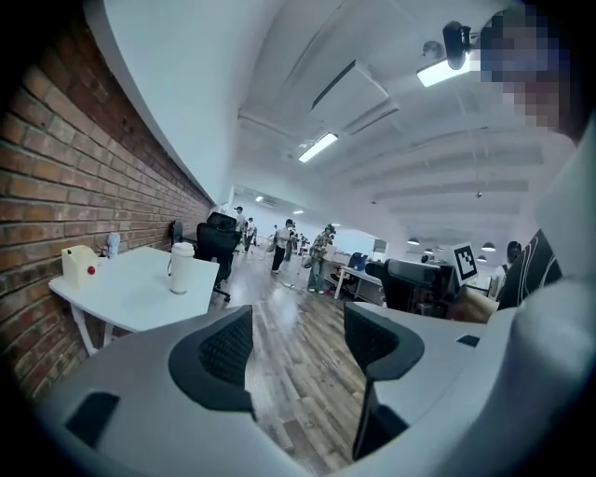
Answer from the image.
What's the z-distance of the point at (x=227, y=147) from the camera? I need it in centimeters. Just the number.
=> 201
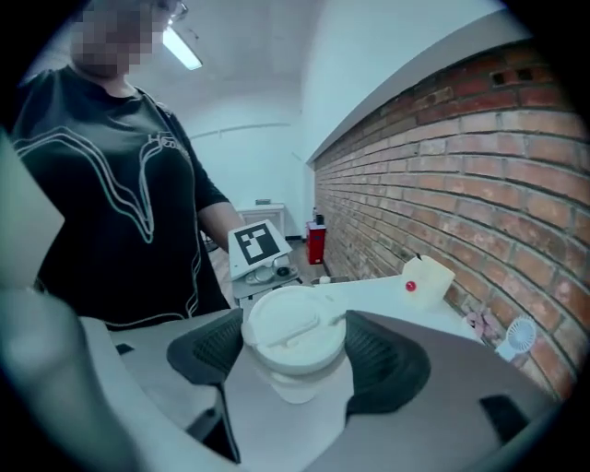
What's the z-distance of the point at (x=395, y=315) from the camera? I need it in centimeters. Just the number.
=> 28
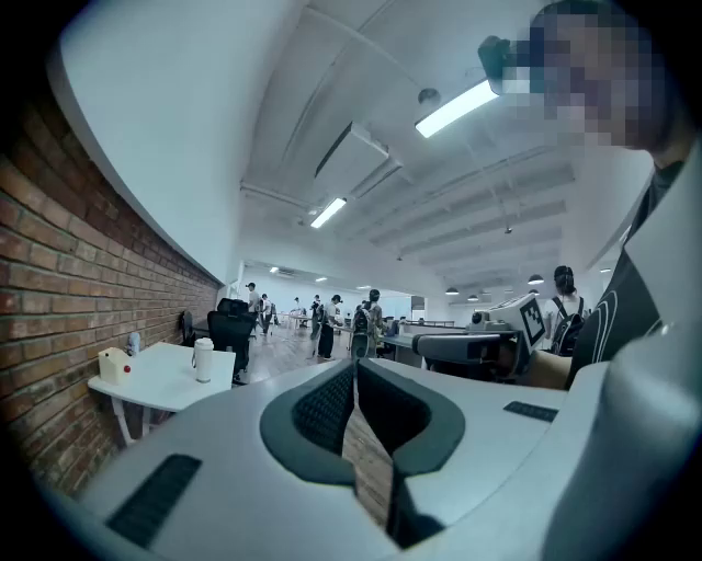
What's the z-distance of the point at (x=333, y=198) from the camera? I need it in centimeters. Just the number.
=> 238
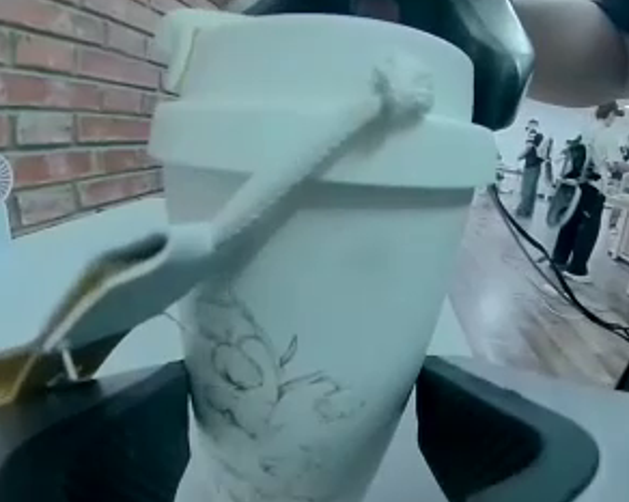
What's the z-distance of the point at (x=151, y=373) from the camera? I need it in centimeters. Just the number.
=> 7
